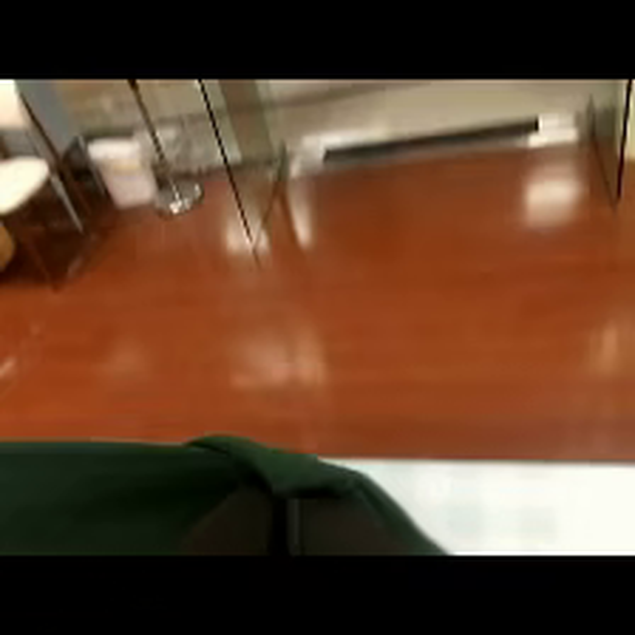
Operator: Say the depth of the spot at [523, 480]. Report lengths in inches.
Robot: 28.5 inches
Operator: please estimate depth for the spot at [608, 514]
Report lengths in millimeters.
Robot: 674 millimeters
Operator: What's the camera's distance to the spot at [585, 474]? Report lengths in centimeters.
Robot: 71.2 centimeters
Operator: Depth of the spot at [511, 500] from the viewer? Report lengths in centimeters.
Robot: 71.0 centimeters
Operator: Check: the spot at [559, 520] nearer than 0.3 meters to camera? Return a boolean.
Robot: False
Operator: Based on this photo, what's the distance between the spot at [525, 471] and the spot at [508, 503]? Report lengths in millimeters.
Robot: 46 millimeters
